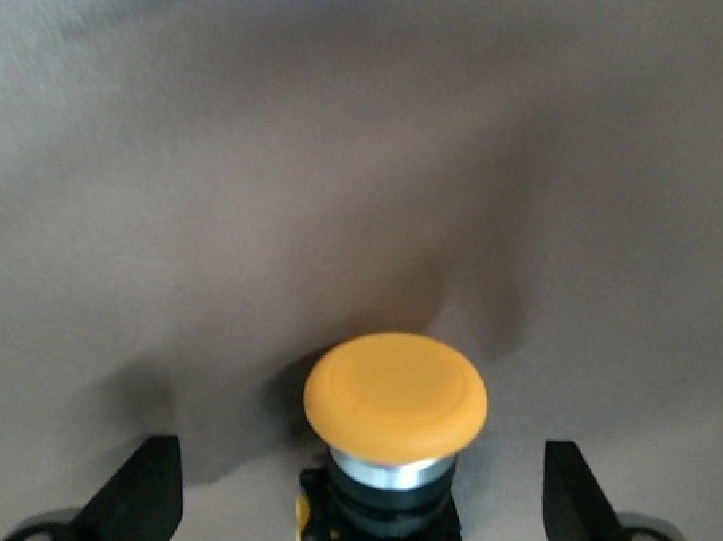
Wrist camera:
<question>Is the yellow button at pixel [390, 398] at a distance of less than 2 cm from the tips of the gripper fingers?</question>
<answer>no</answer>
